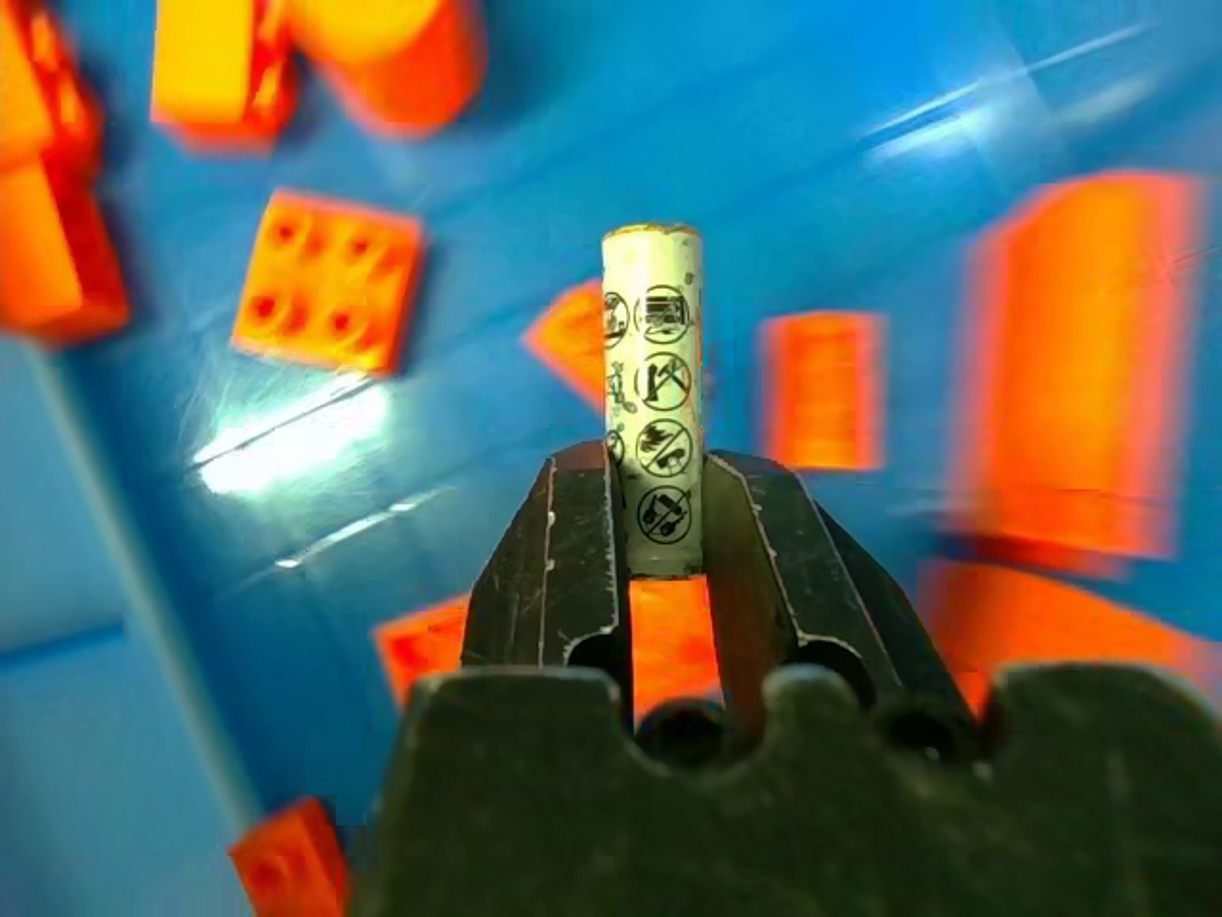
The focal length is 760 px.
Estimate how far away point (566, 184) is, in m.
0.16
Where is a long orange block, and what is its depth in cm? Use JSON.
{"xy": [62, 285], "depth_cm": 13.8}
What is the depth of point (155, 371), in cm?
15.2
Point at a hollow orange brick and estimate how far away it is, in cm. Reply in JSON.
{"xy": [222, 67], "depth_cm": 13.9}
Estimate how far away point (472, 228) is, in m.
0.16
